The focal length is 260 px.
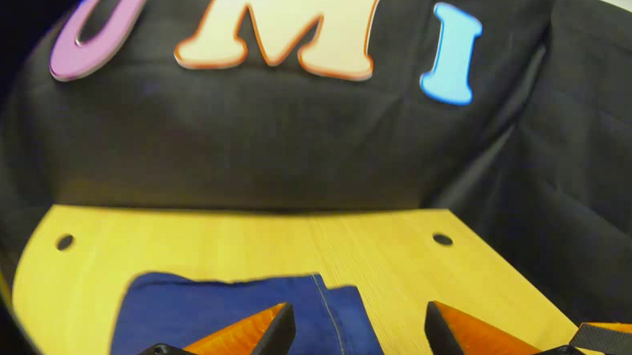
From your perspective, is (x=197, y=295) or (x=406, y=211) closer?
(x=197, y=295)

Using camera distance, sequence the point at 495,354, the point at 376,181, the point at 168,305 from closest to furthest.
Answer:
the point at 495,354 → the point at 168,305 → the point at 376,181

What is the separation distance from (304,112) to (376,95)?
5.53 inches

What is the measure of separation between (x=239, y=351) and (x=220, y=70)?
16.28 inches

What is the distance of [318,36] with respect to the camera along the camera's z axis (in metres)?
0.377

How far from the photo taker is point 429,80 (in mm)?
461

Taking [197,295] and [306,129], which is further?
[306,129]

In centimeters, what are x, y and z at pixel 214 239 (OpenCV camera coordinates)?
(-19.6, 12.4, 44.6)

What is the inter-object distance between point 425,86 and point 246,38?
356mm

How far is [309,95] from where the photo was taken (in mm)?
428

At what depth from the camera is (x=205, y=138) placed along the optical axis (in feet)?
1.385

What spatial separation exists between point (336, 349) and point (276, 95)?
1.412ft

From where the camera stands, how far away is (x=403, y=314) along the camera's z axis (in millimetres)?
316

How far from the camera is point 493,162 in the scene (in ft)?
1.971

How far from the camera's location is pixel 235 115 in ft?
1.354

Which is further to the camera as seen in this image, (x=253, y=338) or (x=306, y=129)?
(x=306, y=129)

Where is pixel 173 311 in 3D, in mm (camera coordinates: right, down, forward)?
(-197, 185, 256)

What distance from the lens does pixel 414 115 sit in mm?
492

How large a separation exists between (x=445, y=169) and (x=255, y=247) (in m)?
0.478

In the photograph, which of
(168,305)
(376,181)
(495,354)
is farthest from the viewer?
(376,181)

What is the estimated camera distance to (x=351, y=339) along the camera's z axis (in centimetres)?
25.9

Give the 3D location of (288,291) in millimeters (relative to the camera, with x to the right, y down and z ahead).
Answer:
(-45, 181, 336)

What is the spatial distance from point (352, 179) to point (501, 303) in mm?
416
